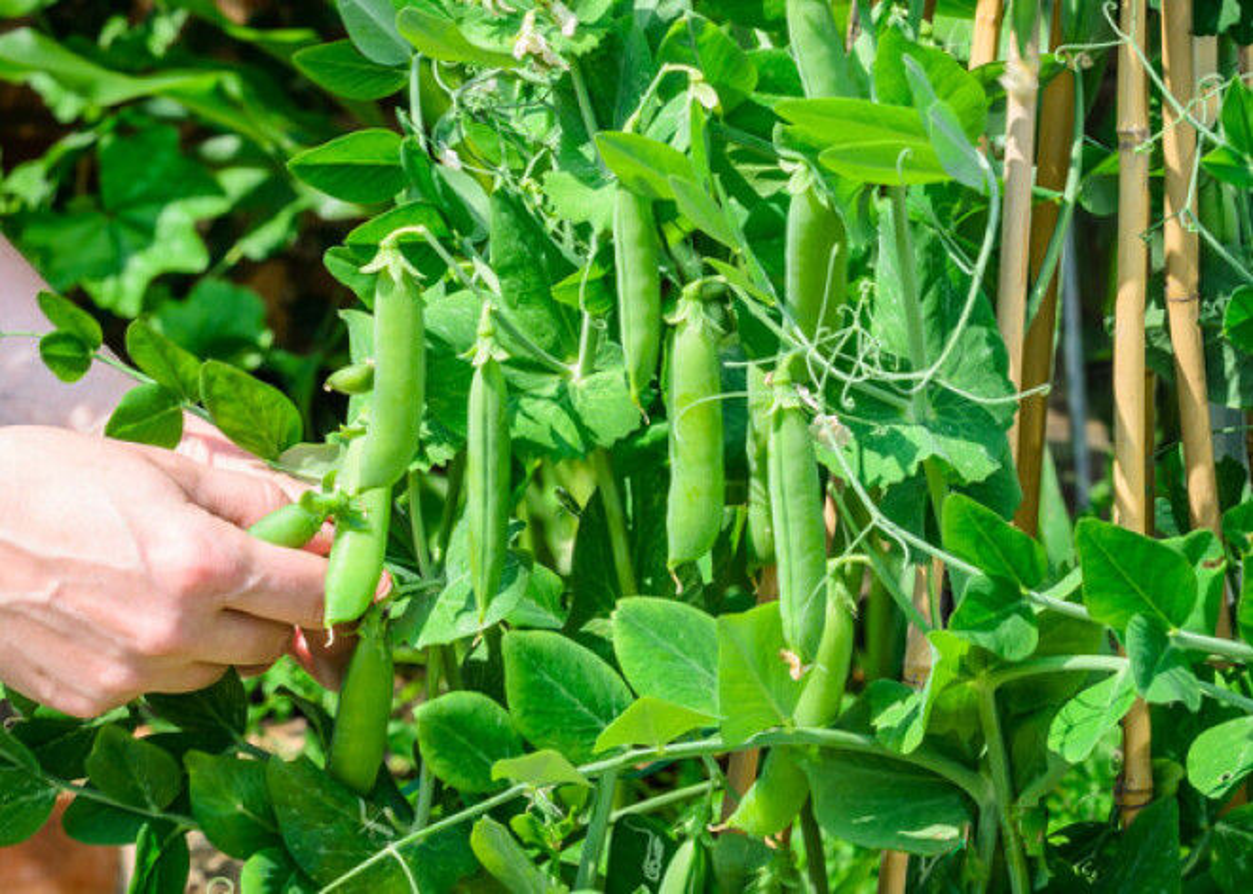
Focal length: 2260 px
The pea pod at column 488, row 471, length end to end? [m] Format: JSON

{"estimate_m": 0.087}

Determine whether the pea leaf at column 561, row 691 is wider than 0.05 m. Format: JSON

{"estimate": false}

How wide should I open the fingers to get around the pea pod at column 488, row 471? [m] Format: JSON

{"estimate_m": 0.012}

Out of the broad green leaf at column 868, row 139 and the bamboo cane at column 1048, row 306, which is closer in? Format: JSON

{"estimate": "broad green leaf"}

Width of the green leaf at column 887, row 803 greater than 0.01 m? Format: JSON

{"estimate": true}

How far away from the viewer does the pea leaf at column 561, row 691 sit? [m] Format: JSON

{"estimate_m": 0.676}

